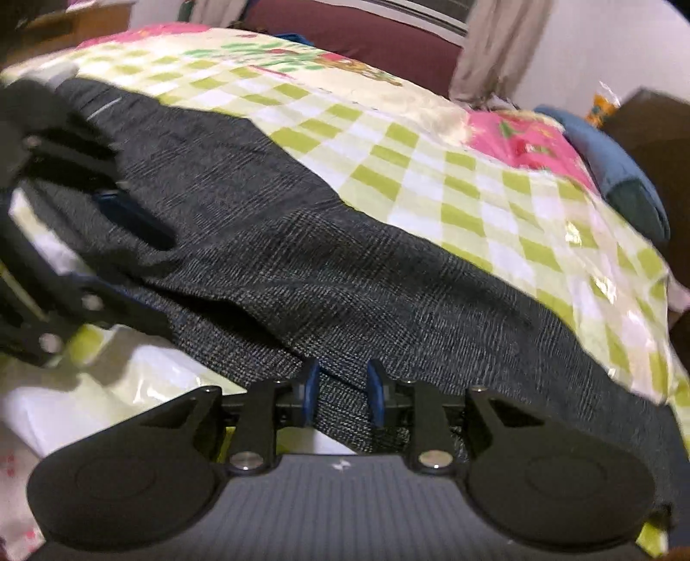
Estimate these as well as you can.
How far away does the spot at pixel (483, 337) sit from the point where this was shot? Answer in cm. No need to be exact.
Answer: The camera is 22 centimetres from the spot at pixel (483, 337).
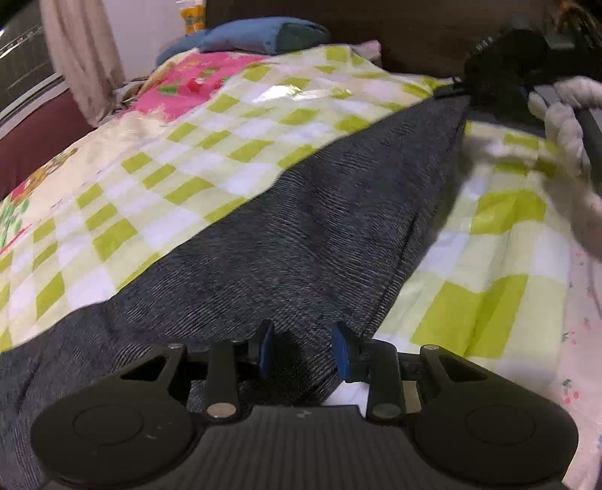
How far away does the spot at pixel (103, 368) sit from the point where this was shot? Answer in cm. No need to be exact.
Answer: The camera is 14 centimetres from the spot at pixel (103, 368).
